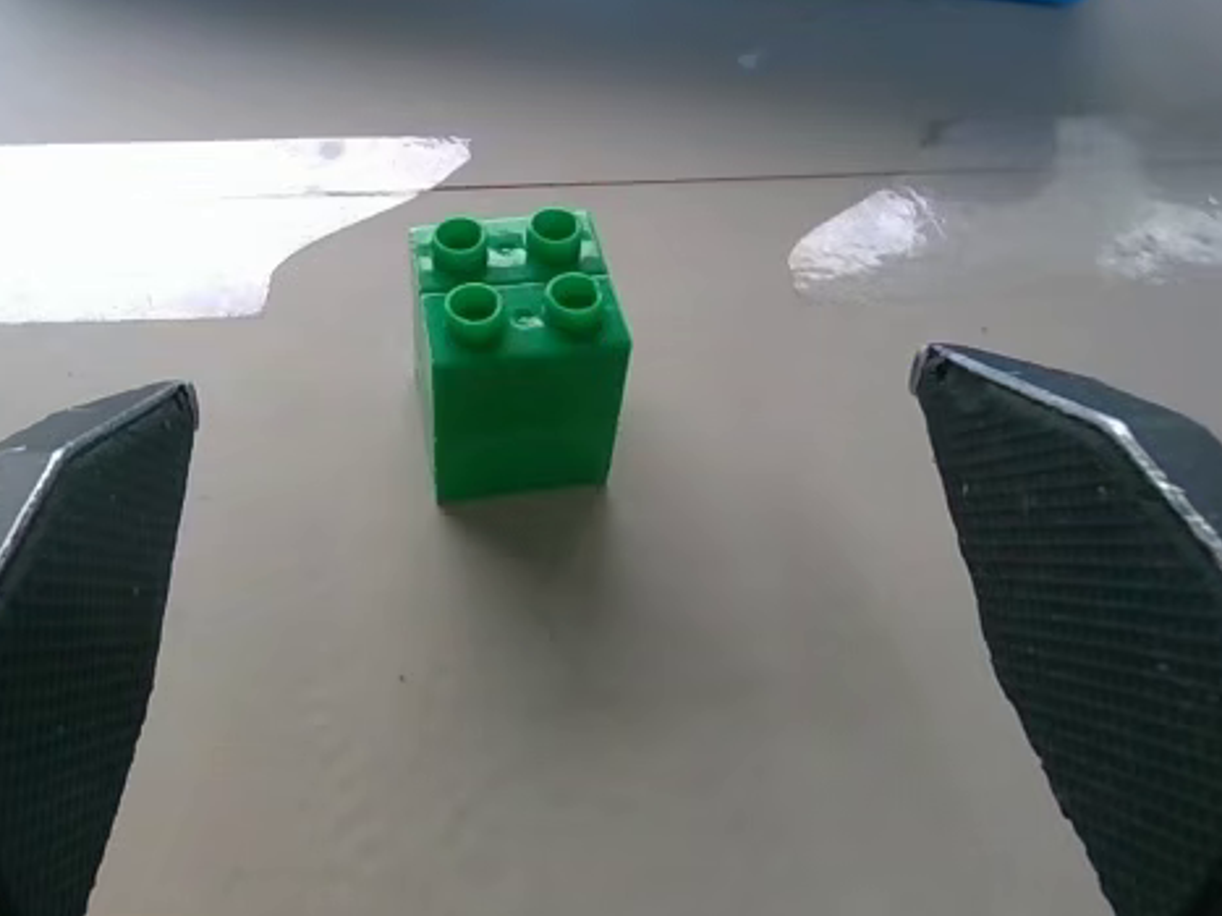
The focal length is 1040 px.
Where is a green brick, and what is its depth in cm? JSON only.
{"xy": [522, 328], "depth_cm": 15.3}
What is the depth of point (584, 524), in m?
0.173
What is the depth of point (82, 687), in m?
0.073
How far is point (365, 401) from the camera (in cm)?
19.1
